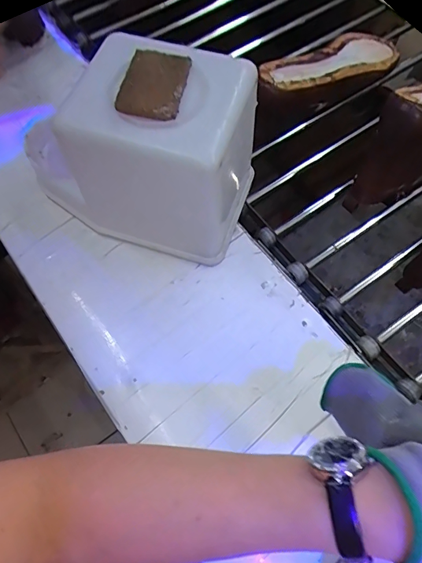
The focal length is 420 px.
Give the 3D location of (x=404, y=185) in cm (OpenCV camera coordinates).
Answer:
(25.0, -12.4, 54.3)

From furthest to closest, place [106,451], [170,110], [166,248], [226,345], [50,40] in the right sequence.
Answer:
1. [50,40]
2. [166,248]
3. [226,345]
4. [170,110]
5. [106,451]

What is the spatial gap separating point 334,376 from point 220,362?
0.446 ft

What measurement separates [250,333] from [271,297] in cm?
4.8

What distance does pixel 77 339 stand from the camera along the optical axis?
43.9cm

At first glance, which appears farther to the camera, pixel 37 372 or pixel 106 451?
pixel 37 372

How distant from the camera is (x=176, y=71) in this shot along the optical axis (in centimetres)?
36.9

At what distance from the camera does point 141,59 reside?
0.37 m

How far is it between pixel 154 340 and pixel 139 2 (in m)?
0.72

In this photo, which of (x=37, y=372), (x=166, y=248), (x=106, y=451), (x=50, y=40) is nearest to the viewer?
(x=106, y=451)

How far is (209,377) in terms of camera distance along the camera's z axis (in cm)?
42.0

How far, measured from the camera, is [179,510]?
0.697 ft

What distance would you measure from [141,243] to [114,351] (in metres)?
0.13

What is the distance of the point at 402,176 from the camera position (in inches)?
21.02

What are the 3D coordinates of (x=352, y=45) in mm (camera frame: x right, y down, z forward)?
(201, -336, 599)

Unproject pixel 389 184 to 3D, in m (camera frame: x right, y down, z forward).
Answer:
(0.229, -0.125, 0.539)

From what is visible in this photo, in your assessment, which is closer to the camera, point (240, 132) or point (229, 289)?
point (240, 132)

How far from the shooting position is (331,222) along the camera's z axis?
2.417 ft

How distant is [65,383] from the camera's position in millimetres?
1256

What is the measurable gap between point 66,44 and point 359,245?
0.60 meters

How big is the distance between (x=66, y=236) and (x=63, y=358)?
0.80 meters

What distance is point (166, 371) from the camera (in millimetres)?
423

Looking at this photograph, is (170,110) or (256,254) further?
(256,254)
